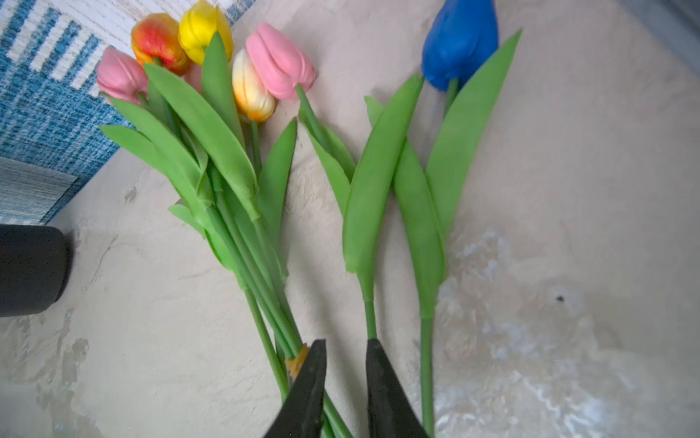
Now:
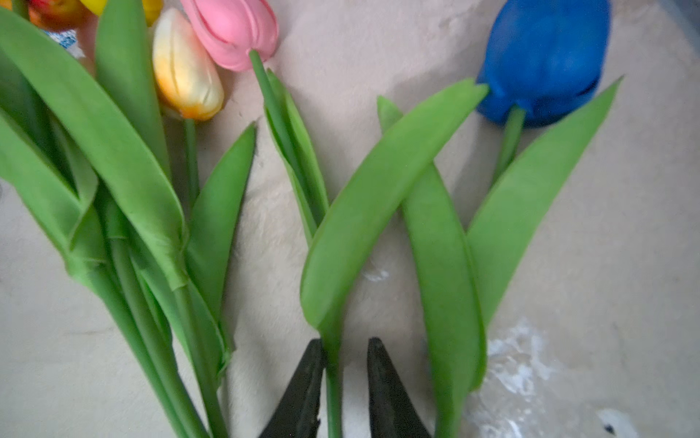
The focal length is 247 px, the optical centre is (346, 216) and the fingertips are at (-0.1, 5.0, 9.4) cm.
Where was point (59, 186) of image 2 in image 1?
[189, 159]
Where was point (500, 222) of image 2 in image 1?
[445, 156]
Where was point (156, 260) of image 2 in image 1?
[241, 203]
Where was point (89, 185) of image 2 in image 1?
[203, 159]
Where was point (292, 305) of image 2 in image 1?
[325, 239]
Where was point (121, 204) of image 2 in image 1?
[220, 169]
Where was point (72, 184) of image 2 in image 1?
[195, 158]
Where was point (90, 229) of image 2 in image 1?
[205, 184]
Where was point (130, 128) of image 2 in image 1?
[222, 122]
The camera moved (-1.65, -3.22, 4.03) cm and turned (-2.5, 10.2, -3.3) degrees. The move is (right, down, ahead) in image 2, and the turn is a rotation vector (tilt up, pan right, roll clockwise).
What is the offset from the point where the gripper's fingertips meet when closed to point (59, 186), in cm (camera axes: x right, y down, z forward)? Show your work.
Same point in image 1: (189, 159)
Lens distortion: small
Without the rotation = (189, 159) rotated by (2.5, -10.2, 3.3) degrees = (121, 126)
Disparity in x = 121 - 59 = 62 px
Pixels from centre = 121 - 346 = -225 px
Depth = (focal length * move right - pixels from centre * move ahead) / disparity = (247 * (-1.65) - (-225) * 4.03) / 62 = (-407.55 - (-906.75)) / 62 = 499.2 / 62 = 8.1 cm
Right of the camera = (x - centre x) * depth / focal length = (59 - 346) * 8.1 / 247 = -9.4 cm
Down from the camera = (y - centre y) * depth / focal length = (186 - 216) * 8.1 / 247 = -1.0 cm
From the fingertips = (right, down, depth) - fingertips = (-9.4, -1.0, 8.1) - (-0.1, 5.0, 9.4) = (-9.3, -6.0, -1.3) cm
If I closed now, would that point be between the fingertips? no
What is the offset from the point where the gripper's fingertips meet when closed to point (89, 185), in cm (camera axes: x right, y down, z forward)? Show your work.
Same point in image 1: (203, 159)
Lens distortion: small
Without the rotation = (203, 159) rotated by (2.5, -10.2, 3.3) degrees = (139, 128)
Disparity in y = 128 - 185 = -57 px
Pixels from centre = 128 - 216 = -88 px
Depth = (focal length * move down - pixels from centre * move ahead) / disparity = (247 * (-3.22) - (-88) * 4.03) / (-57) = (-795.34 - (-354.64)) / (-57) = -440.7 / (-57) = 7.7 cm
Right of the camera = (x - centre x) * depth / focal length = (89 - 346) * 7.7 / 247 = -8.0 cm
Down from the camera = (y - centre y) * depth / focal length = (185 - 216) * 7.7 / 247 = -1.0 cm
From the fingertips = (right, down, depth) - fingertips = (-8.0, -1.0, 7.7) - (-0.1, 5.0, 9.4) = (-7.9, -6.0, -1.7) cm
If I closed now, would that point be between the fingertips? no
